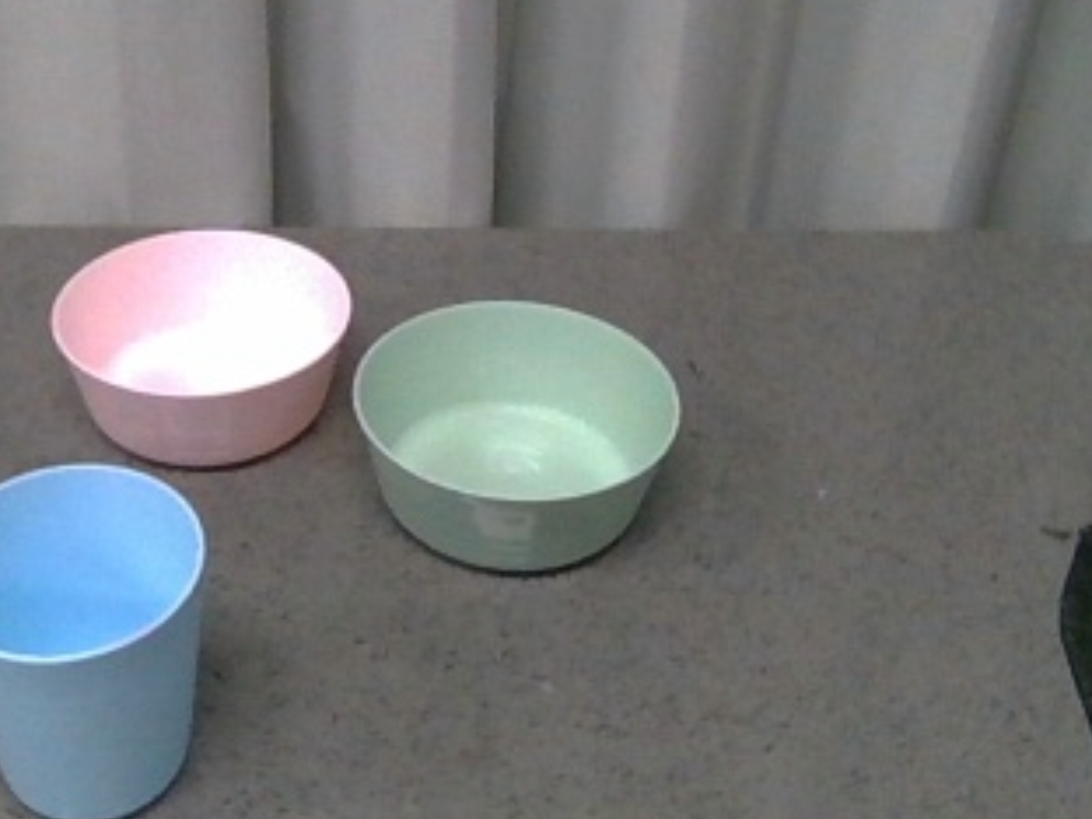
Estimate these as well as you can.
Question: What's the actual width across the pink bowl? Answer in a sentence.
Answer: The pink bowl measures 4.4 in across.

